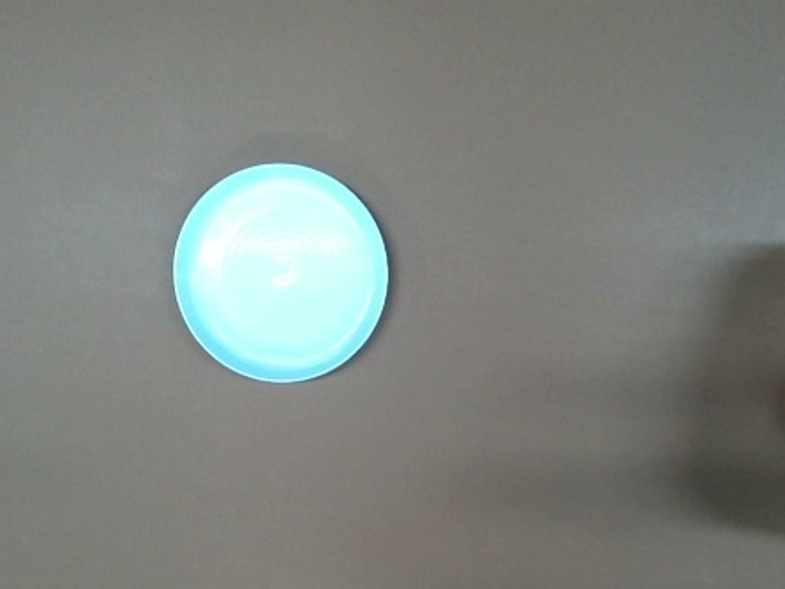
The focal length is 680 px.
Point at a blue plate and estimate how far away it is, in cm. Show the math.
Position in the image: (282, 275)
Edge pixels: (281, 163), (281, 381)
Apparent span = 381 - 163 = 218 px
Actual span ~ 18.6 cm
Distance from the camera = focal length * actual span / apparent span = 680 * 18.6 / 218 = 58.0 cm
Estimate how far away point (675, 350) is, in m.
0.59
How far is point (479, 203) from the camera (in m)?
0.58
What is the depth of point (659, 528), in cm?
62.0
